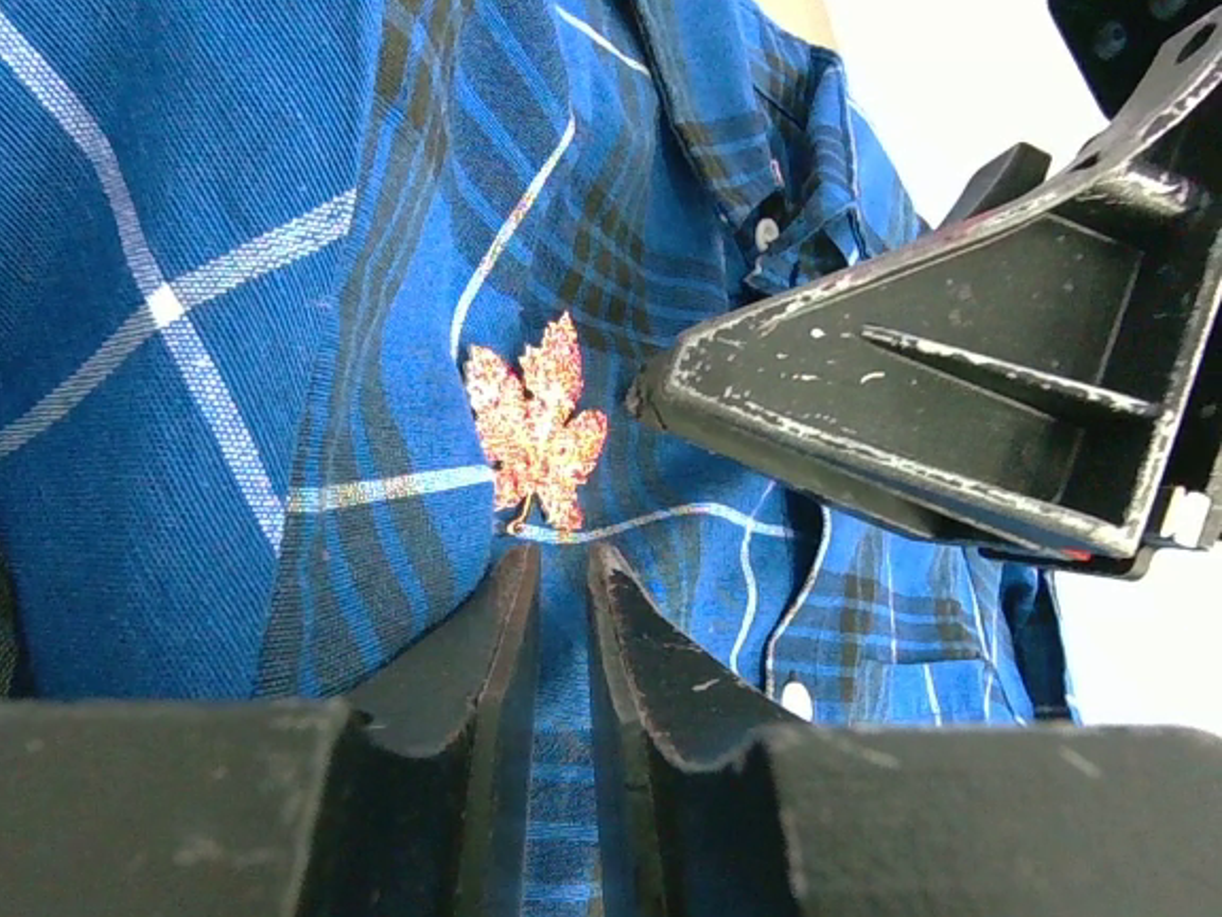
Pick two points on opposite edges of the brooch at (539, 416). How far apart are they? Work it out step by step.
Actual span ≈ 3.6 cm
Opposite edges: (524, 353), (568, 533)
Apparent span = √((568 − 524)² + (533 − 353)²) = 185 px
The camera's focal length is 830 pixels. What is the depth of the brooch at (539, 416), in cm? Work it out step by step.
Distance from the camera = focal length × actual span ÷ apparent span = 830 × 3.6 ÷ 185 = 16.2 cm
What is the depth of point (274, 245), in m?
0.08
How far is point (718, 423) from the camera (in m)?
0.15
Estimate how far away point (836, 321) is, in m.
0.15
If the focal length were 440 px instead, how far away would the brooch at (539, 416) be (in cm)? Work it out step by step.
Distance from the camera = focal length × actual span ÷ apparent span = 440 × 3.6 ÷ 185 = 8.6 cm
